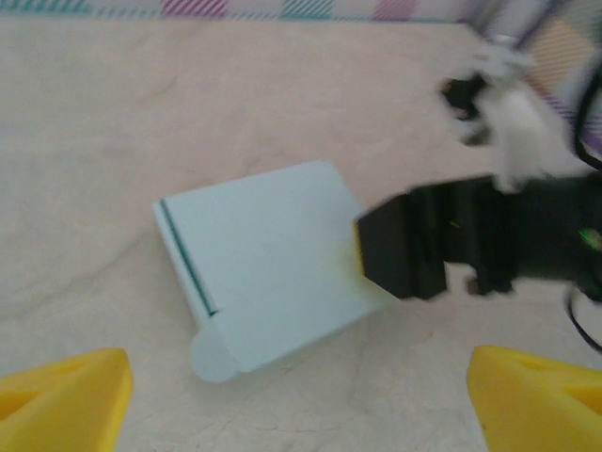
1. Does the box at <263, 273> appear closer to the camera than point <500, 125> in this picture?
No.
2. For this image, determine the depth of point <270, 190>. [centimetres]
Approx. 28.4 cm.
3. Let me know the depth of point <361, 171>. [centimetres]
Approx. 39.8 cm.
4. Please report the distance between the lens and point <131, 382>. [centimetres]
Approx. 9.5 cm.
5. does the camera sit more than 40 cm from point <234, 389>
No.
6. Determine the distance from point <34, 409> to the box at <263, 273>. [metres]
Approx. 0.178 m.
